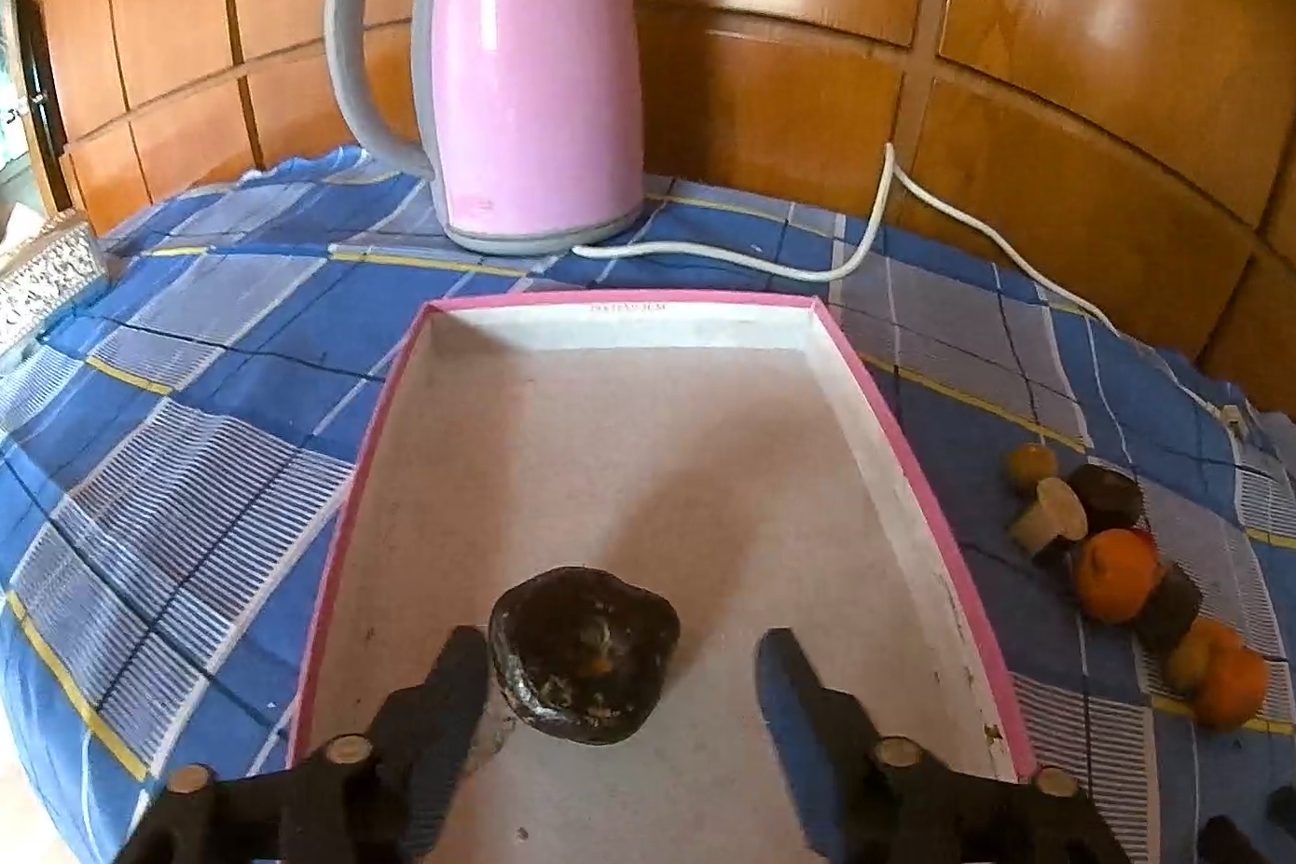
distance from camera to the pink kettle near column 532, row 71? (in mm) 252
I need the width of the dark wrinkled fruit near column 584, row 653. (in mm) 47
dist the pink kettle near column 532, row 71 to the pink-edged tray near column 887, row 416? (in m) 0.257
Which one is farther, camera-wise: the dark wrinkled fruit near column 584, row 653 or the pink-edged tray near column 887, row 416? pink-edged tray
